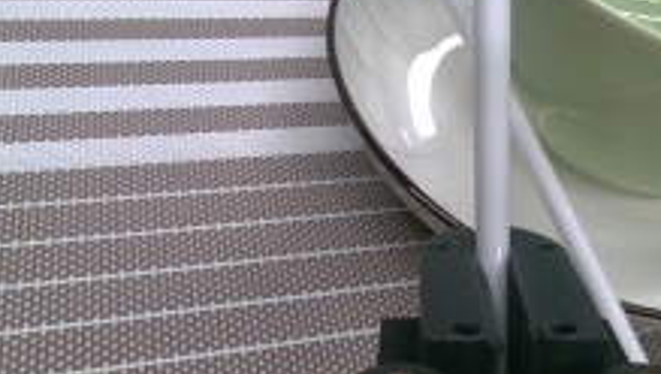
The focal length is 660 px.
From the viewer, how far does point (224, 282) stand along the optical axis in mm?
171

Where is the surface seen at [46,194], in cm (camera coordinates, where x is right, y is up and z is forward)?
(-7.4, -0.3, 18.6)

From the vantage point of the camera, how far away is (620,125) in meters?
0.156

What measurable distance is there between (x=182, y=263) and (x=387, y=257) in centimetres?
5.4

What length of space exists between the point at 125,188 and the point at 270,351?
0.209 feet

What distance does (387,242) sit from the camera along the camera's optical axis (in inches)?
7.20

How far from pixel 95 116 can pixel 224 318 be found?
7.9 cm

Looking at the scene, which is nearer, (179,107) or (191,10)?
(179,107)

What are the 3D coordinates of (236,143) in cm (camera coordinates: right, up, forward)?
(-2.7, 1.3, 20.3)

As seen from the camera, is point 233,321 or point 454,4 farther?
point 454,4

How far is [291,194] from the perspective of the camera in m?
0.192

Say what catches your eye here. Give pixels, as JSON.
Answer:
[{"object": "white chopstick", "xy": [493, 67]}]

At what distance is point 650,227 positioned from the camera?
0.604ft

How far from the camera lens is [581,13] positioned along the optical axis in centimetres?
14.1

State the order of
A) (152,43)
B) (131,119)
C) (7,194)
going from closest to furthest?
(7,194), (131,119), (152,43)

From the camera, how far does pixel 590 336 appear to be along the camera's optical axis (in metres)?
0.072

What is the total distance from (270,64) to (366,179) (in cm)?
5.7

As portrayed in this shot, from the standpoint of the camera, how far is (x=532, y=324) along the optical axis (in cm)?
7.6
